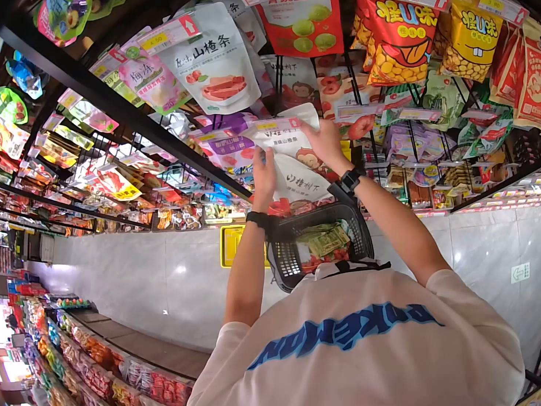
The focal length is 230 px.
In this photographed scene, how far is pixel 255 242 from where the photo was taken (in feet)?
1.63

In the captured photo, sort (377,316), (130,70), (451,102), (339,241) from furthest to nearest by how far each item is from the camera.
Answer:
(339,241) → (451,102) → (130,70) → (377,316)

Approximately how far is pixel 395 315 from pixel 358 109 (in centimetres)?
39.3

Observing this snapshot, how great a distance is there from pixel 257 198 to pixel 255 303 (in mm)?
241

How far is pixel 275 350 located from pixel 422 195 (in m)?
1.41

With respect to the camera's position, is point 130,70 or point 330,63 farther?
point 330,63

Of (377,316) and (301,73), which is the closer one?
(377,316)

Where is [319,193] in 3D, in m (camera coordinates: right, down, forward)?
(0.135, -0.027, 0.611)

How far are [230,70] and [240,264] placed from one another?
0.38 m

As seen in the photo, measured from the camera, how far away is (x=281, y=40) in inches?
15.96

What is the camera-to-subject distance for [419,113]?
1.276ft

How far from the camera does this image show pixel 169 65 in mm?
328

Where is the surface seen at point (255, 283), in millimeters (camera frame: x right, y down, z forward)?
(-34, 167, 453)

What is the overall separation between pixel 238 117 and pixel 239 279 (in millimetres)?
384

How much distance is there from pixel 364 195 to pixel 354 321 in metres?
0.25

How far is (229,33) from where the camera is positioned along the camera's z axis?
0.29 m

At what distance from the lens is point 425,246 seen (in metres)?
0.33

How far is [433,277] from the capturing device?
0.885 ft

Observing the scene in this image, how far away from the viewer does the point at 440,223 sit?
4.424ft

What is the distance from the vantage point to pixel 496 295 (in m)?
0.94

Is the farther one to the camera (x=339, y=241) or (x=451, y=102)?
(x=339, y=241)

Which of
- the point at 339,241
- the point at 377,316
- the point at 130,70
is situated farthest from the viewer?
the point at 339,241

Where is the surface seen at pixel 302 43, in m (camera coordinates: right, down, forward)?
(0.059, -0.346, 0.396)
